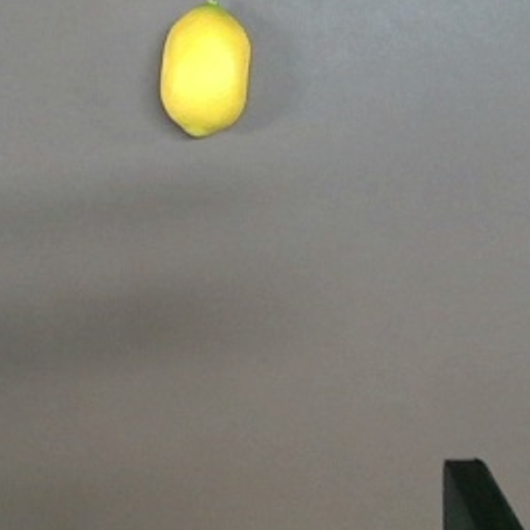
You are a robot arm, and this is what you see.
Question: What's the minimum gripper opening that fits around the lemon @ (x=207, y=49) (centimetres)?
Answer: That'd be about 5.8 cm.

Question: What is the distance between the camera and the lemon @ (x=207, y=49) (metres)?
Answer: 0.519 m, roughly.

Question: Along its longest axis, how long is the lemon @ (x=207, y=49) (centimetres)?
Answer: close to 8.8 cm

